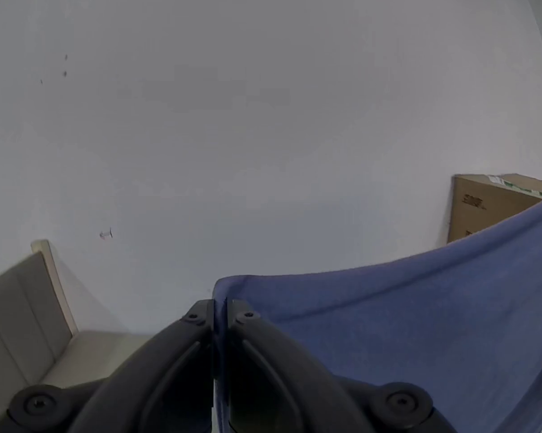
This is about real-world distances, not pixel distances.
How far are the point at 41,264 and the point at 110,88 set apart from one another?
2.073 ft

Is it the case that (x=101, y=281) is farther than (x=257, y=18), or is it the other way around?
(x=101, y=281)

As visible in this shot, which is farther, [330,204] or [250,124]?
[330,204]

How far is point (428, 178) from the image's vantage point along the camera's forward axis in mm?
828

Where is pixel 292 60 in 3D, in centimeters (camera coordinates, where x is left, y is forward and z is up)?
(-8.1, 65.0, 44.6)

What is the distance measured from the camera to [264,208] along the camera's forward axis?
2.464 feet

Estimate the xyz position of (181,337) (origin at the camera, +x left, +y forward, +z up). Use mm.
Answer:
(29, 78, -42)

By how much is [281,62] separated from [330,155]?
307 mm

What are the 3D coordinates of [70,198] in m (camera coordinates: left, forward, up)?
(0.633, 0.637, 0.047)

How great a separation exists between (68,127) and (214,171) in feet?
1.614

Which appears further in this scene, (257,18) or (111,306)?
(111,306)

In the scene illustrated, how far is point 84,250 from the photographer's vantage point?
0.690 meters

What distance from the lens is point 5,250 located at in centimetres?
62.2

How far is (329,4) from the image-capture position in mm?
617

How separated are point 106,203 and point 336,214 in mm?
718

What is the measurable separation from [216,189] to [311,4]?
0.659 meters

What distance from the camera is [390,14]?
65.1cm

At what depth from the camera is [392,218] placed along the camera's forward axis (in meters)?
0.839

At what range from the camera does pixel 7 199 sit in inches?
22.83

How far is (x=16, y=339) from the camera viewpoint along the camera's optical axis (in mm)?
413

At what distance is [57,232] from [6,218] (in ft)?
0.880
